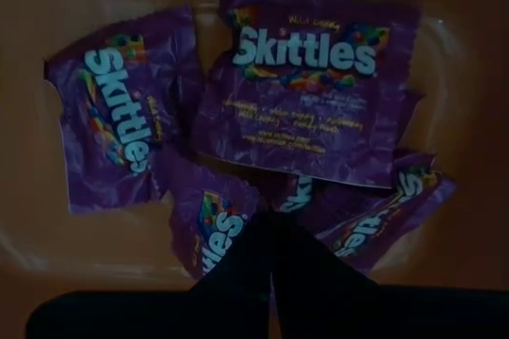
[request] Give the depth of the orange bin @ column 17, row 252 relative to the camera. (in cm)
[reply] 17.0 cm
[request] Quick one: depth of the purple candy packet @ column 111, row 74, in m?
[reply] 0.129 m
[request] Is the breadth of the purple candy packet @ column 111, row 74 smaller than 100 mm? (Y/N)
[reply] Y
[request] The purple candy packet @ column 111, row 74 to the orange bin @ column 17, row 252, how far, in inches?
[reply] 4.7 in
